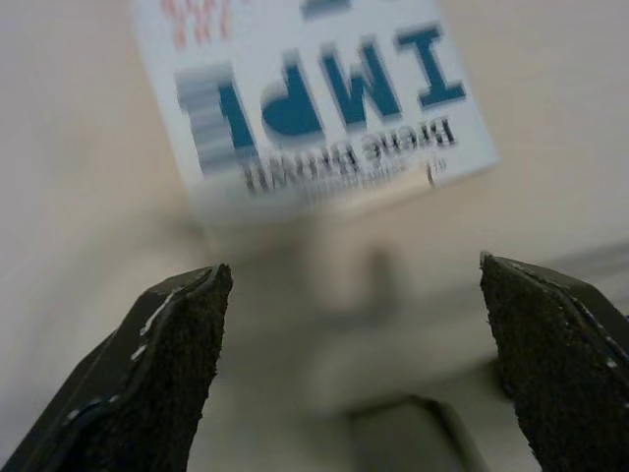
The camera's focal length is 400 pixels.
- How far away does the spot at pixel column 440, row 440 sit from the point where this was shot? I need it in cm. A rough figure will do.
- Its depth is about 20 cm.
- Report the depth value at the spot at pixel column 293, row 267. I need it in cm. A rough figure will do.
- The depth is 18 cm.
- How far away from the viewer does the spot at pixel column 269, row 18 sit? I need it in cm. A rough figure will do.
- Maybe 18 cm.
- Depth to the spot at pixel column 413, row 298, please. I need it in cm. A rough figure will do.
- I'd say 18 cm.
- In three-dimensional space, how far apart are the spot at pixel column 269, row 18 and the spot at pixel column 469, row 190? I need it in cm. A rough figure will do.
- Close to 12 cm.
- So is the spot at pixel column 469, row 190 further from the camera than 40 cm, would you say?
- no
